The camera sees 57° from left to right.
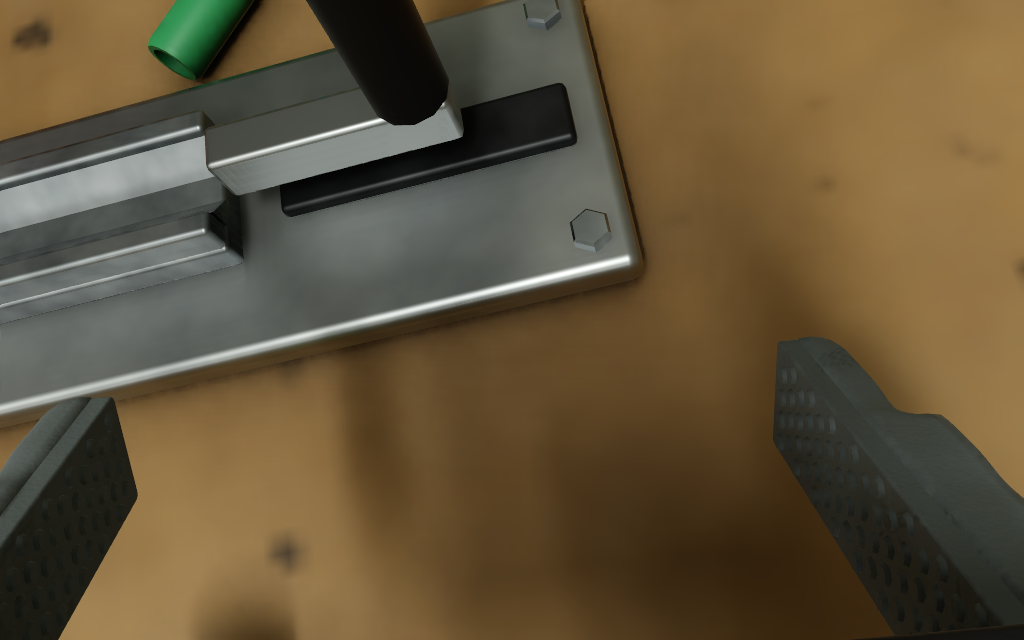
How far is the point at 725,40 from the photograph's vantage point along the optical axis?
0.291m

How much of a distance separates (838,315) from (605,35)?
116 mm

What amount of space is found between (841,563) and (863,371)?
10.5cm

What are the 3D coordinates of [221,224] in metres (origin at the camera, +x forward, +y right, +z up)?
(0.272, -0.083, 0.027)

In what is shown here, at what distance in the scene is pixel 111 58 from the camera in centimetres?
34.0

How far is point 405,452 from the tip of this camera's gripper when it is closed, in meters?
0.108

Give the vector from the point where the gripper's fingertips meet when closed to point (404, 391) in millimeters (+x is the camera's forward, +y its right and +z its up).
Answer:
(111, -21, -4)

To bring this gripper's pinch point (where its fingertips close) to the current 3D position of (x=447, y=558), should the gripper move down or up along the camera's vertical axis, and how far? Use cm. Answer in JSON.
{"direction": "down", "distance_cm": 4.7}

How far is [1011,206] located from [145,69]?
28.2cm

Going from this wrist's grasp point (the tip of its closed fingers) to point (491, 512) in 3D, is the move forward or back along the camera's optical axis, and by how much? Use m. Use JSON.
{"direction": "forward", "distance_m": 0.094}

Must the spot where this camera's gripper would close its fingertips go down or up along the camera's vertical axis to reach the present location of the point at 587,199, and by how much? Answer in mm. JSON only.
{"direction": "up", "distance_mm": 51}

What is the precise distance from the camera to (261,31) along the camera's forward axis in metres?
0.330

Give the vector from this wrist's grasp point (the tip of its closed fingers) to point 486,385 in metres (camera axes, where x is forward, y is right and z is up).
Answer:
(0.106, 0.003, -0.002)

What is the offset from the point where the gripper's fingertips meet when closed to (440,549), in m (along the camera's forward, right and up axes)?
(0.093, -0.009, -0.045)

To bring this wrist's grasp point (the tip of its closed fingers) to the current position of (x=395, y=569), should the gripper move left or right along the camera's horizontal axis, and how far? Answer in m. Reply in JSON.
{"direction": "left", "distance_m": 0.022}

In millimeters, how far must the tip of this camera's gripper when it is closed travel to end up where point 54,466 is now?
62

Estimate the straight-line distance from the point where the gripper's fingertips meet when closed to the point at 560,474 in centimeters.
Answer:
9.9

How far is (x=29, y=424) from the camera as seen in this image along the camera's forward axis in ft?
0.967

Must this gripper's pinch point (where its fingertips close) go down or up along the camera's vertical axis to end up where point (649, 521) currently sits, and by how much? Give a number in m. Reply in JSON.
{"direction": "down", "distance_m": 0.036}

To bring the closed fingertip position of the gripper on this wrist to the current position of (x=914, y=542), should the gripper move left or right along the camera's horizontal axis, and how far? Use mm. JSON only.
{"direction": "right", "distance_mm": 58}
